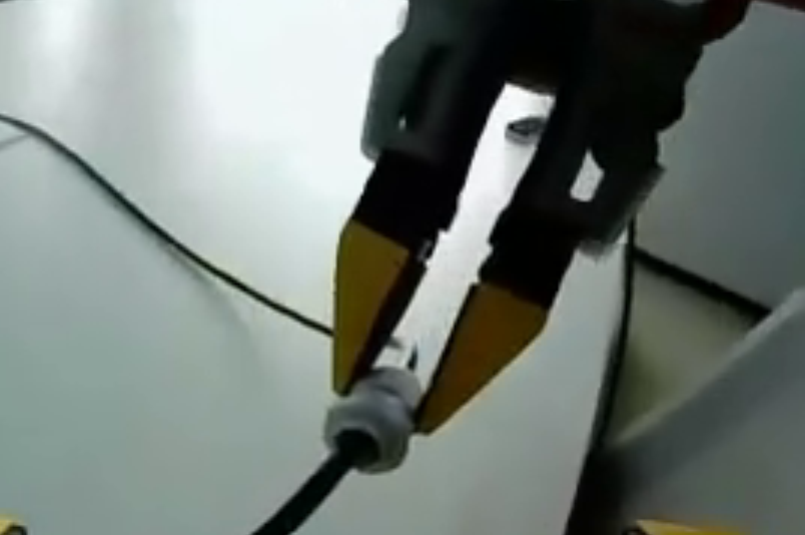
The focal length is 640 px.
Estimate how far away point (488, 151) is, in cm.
80.2
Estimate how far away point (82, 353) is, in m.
0.358
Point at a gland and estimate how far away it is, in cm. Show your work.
Location: (373, 419)
Endpoints: (331, 406), (413, 426)
Size in pixels = sqrt((413 - 331)^2 + (426 - 406)^2) = 84 px
Physical size ≈ 2.2 cm
Distance = focal length * physical size / size in pixels = 640 * 2.2 / 84 = 16.8 cm
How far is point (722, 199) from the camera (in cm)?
203.4
